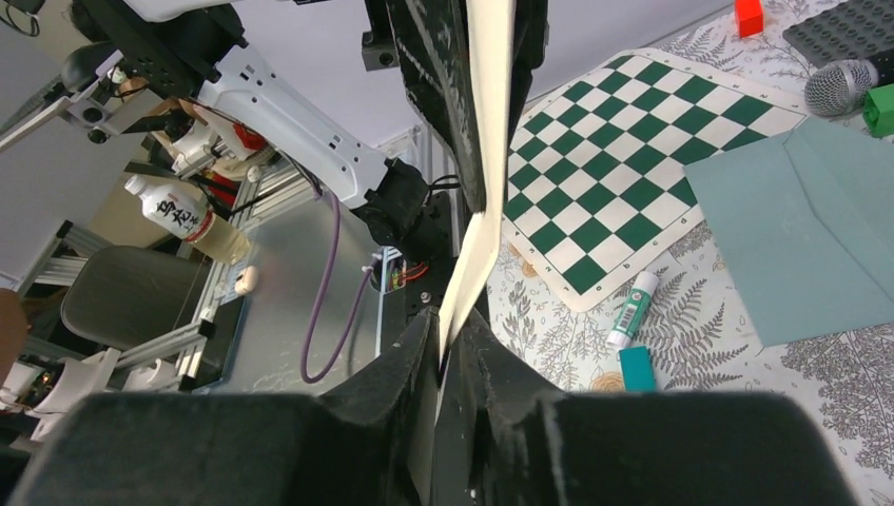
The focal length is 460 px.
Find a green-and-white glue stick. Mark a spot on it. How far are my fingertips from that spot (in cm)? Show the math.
Where the fingertips would meet: pixel (448, 314), depth ≈ 14.9 cm
Green-and-white glue stick: pixel (635, 308), depth ≈ 43.1 cm
Ahead = object depth - fingertip depth = 43.1 - 14.9 = 28.2 cm
Right of the fingertips ≈ 17.5 cm
Down from the fingertips ≈ 2.9 cm
Total distance = √(ahead² + right² + down²) = √(28.2² + 17.5² + 2.9²) = 33.3 cm
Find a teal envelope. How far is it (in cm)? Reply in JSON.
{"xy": [793, 192], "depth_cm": 43.1}
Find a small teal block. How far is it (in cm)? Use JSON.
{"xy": [638, 373], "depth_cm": 40.3}
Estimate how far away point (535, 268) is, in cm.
53.6
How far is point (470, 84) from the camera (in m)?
0.138
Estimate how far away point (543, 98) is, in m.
0.732
